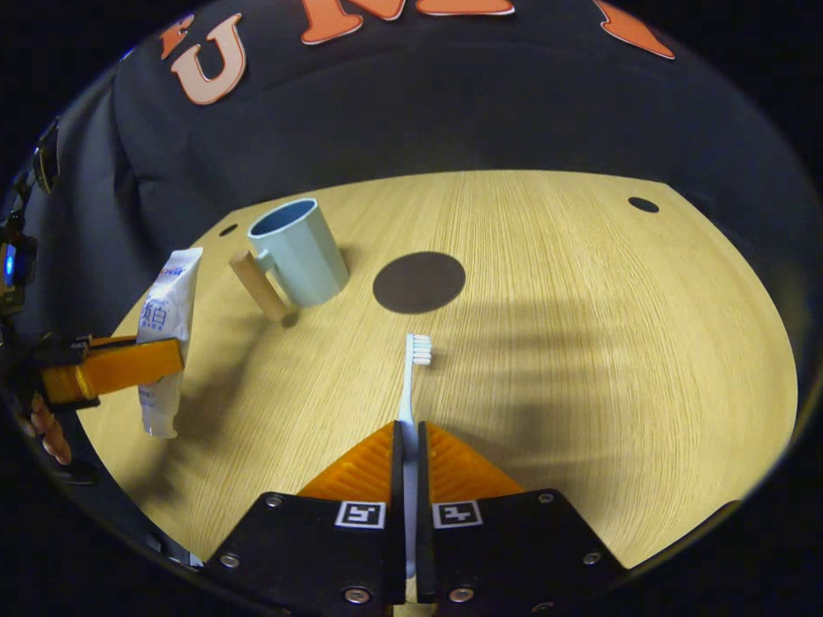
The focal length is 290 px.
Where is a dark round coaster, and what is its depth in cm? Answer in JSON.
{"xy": [418, 281], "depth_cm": 26.6}
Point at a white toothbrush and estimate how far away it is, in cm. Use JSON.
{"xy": [408, 406], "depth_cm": 15.1}
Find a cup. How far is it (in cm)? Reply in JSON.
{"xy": [298, 251], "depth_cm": 22.9}
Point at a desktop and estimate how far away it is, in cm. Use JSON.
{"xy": [589, 332], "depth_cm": 18.7}
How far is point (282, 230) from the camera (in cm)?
21.2
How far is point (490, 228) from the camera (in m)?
0.310
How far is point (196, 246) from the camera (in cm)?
51.9
